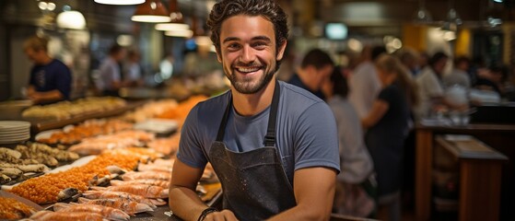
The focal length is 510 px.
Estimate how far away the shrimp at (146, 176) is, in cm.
292.8
